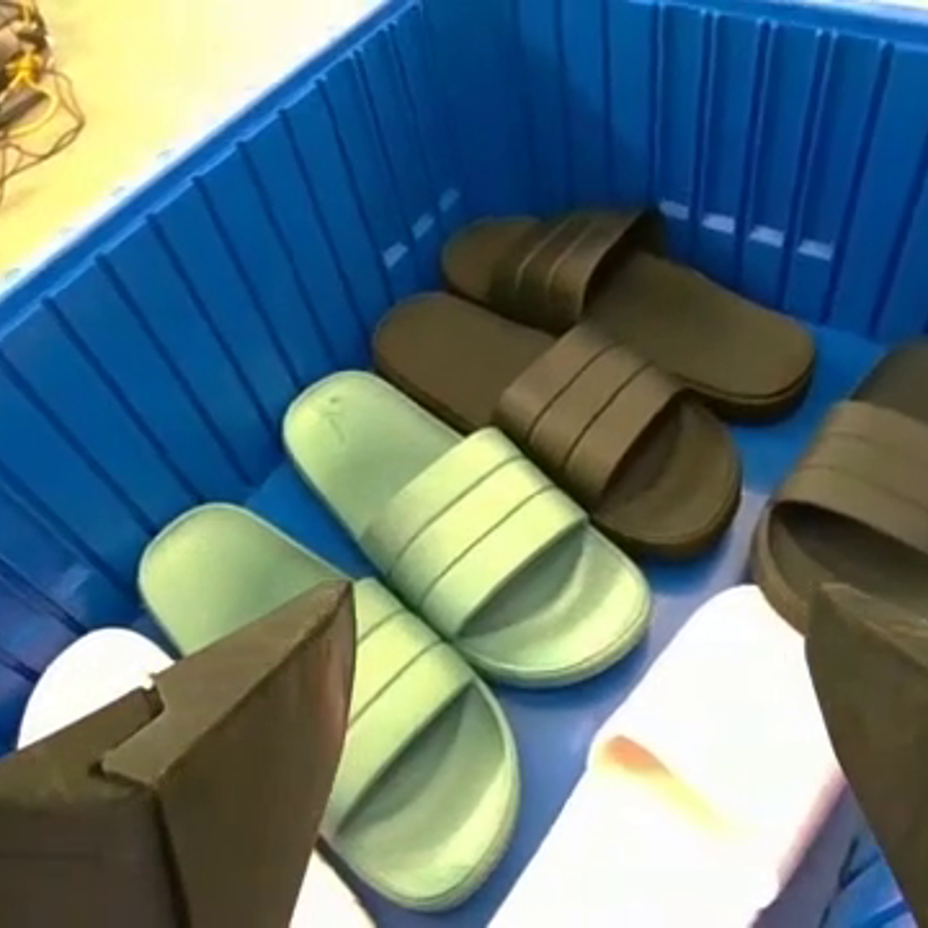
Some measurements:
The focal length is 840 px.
[request] To shift a zoomed-in viewing window from the green slide located at [485, 550] over to the black slide located at [880, 498], would the window move left or right?
[reply] Right
[request] Which direction, right or left from the camera's perspective, does the black slide located at [880, 498] travel if someone pushes it directly away from the dark slide located at [599, 416]?
[reply] Right
